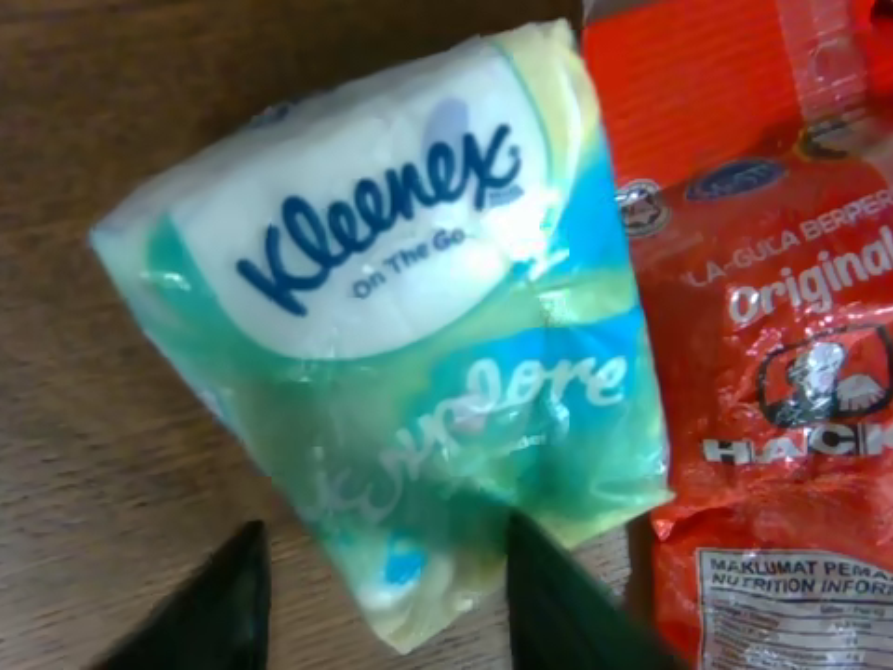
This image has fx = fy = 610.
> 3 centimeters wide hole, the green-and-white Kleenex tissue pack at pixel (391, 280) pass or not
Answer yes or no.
No
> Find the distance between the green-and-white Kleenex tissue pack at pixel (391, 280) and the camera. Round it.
Around 0.07 meters
